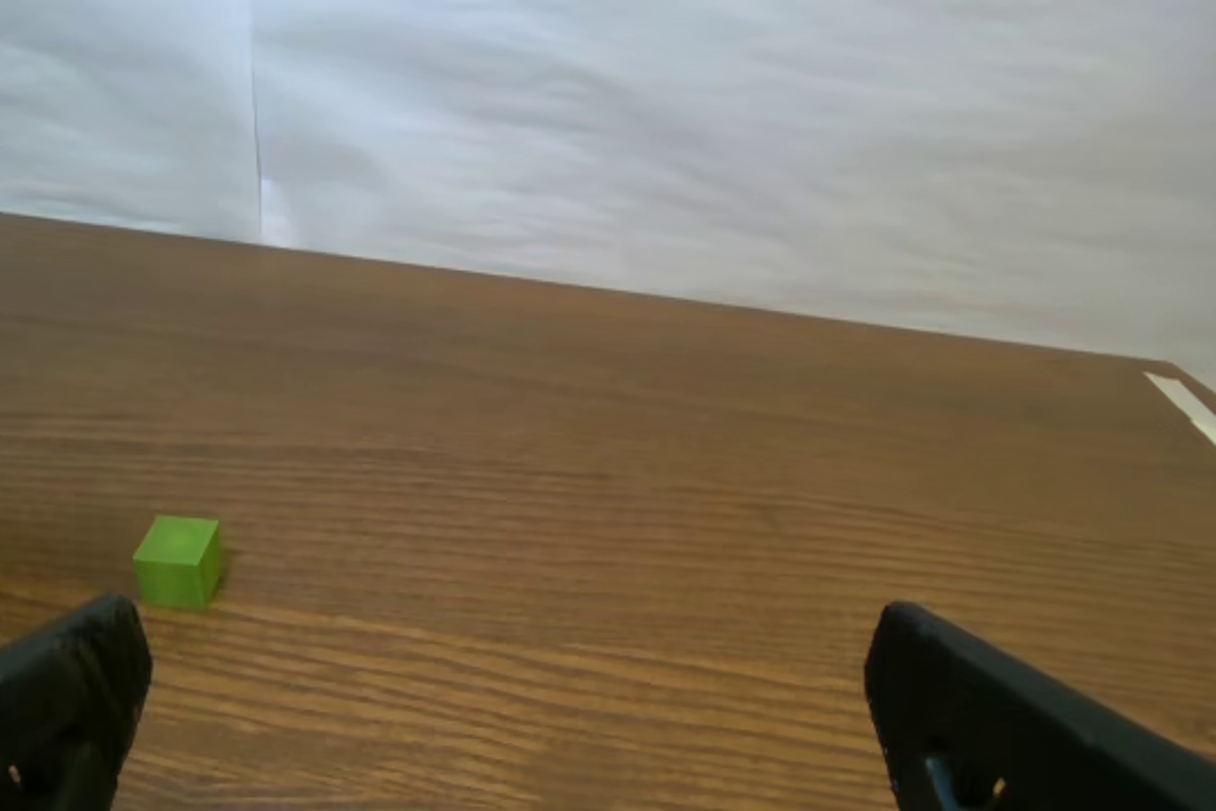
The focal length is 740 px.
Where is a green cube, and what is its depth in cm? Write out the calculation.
Location: (176, 562)
Edges: (173, 606), (182, 516)
Apparent span = √((182 - 173)² + (606 - 516)²) = 90 px
Physical span ≈ 3.7 cm
Distance from the camera = focal length × physical span / apparent span = 740 × 3.7 / 90 = 30.4 cm
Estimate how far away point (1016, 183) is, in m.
0.569
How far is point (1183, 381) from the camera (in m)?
0.606
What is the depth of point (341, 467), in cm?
39.7
